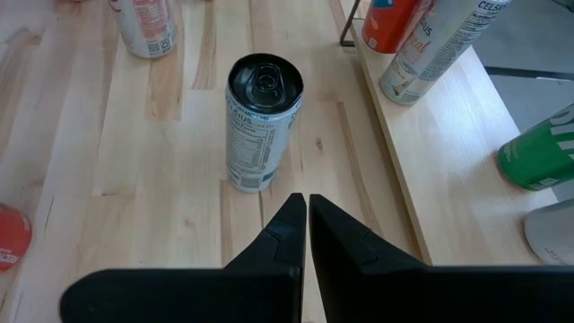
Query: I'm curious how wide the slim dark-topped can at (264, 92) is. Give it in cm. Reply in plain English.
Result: 5.2 centimeters, roughly.
